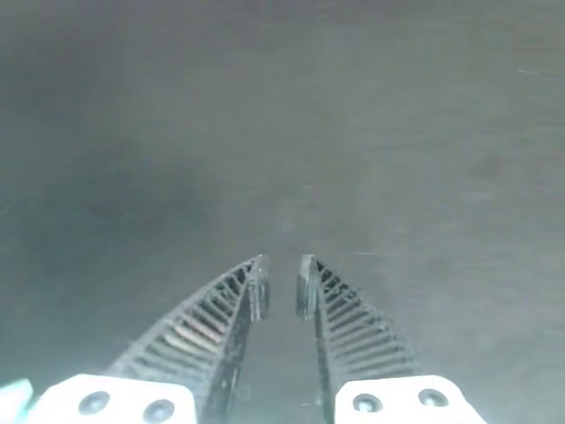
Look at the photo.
Measured from the camera, point (x=269, y=103) is 0.22 m away.
The camera's distance to point (x=267, y=387) is greater than its distance to point (x=367, y=371) by 0.13 m.
Going straight from point (x=269, y=103) to point (x=41, y=253) covers 0.15 m.
Taking depth into account, point (x=144, y=245) and point (x=66, y=108) are 0.09 m apart.
As far as I can tell, point (x=144, y=245) is 0.22 m from the camera.
